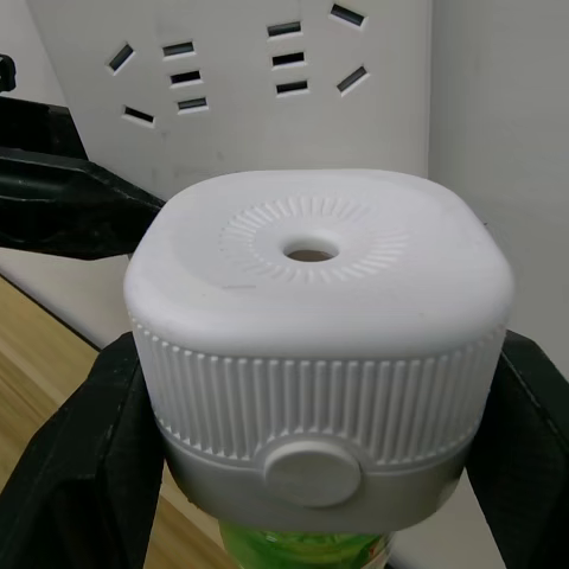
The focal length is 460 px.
Not the length, the width: how wide is the white mosquito repellent heater near (319, 311)?
About 0.050 meters.
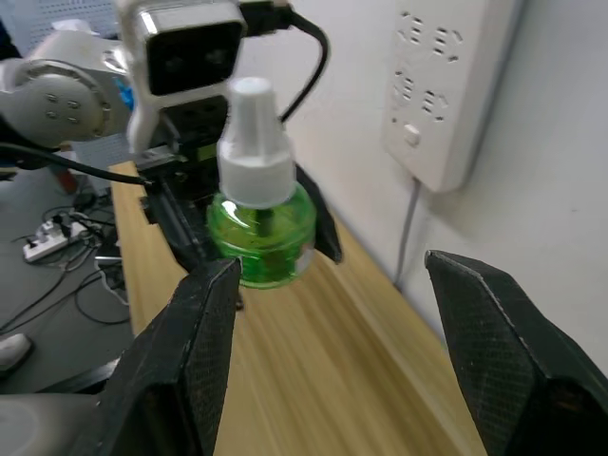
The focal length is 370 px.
Not the length, the width: how wide is the white cap?
About 0.023 meters.
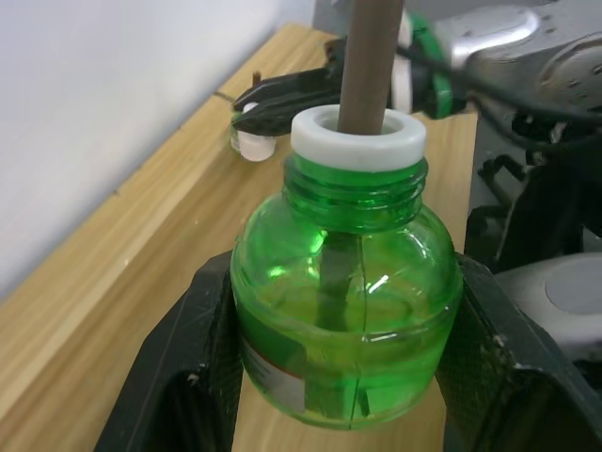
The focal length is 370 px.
Not the length, the width: how wide is the bottle near (331, 362)?
About 0.042 meters.
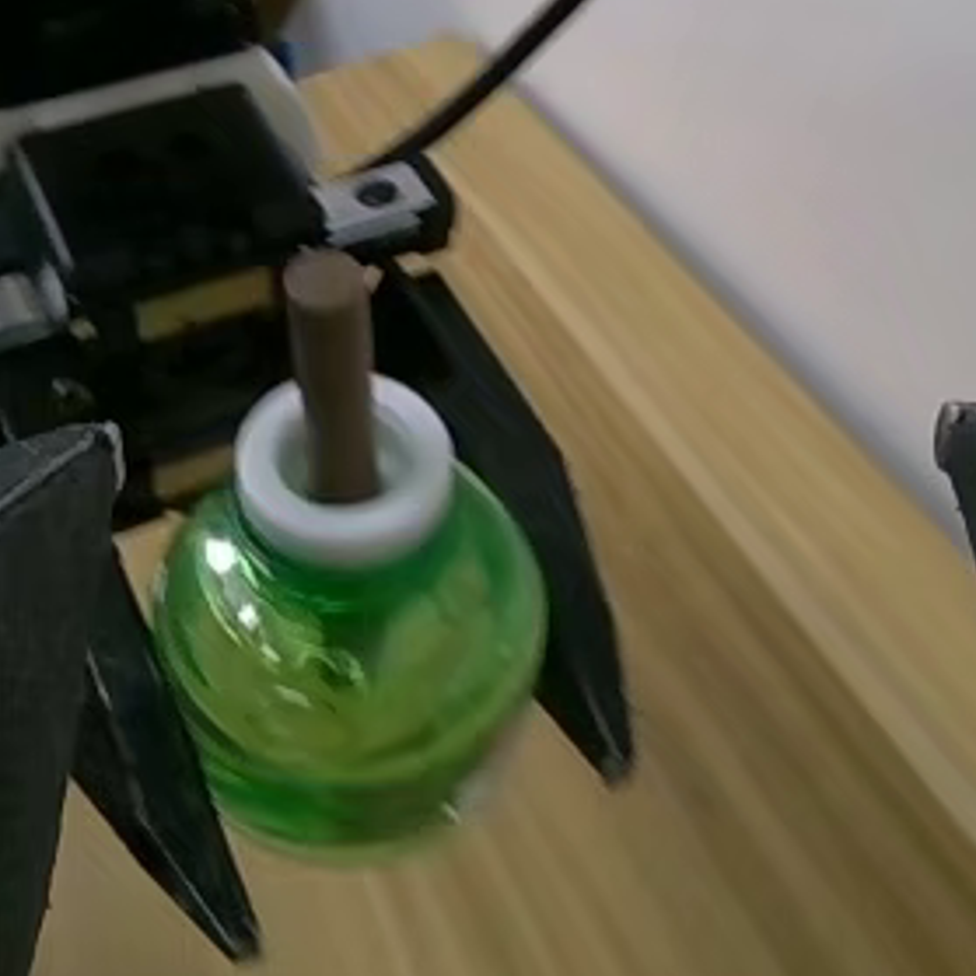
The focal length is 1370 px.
Not the length, the width: how wide is the green liquid bottle?
About 0.037 meters.
